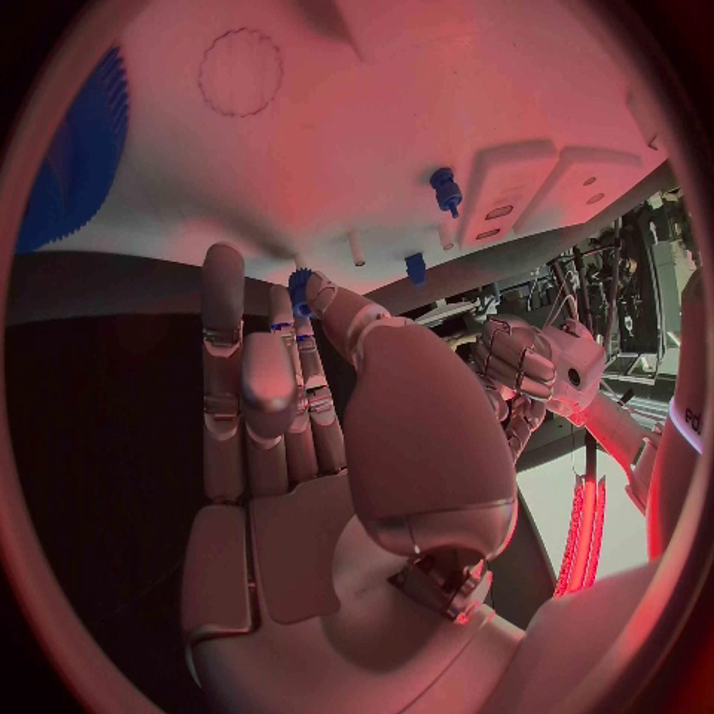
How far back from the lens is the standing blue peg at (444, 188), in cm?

8

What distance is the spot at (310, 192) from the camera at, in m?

0.08

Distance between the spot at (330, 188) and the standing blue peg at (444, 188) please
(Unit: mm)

59

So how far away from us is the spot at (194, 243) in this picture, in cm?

8

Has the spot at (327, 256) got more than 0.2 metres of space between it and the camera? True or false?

False.

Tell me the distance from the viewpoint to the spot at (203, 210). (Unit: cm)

6

